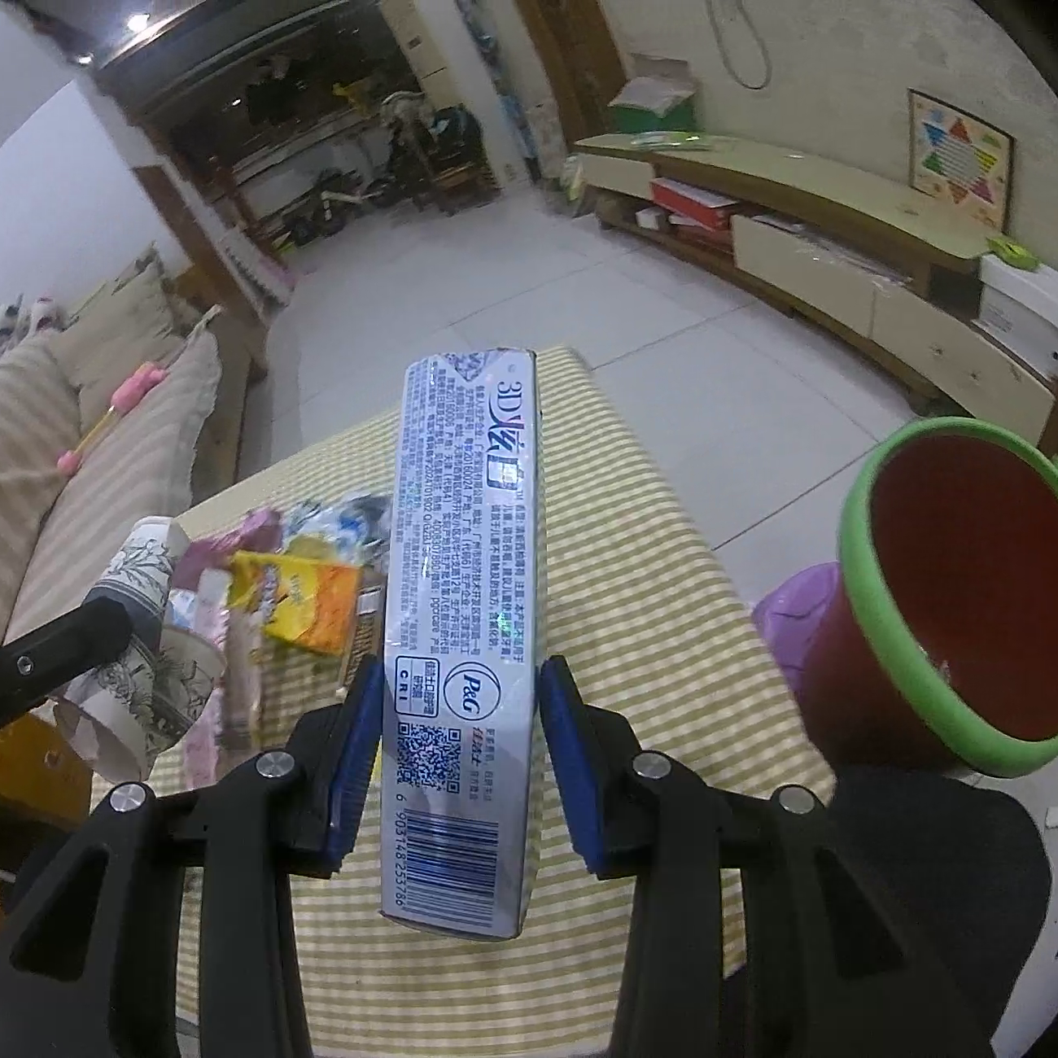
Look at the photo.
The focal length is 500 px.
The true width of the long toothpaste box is 0.036 meters.
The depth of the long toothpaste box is 0.108 meters.
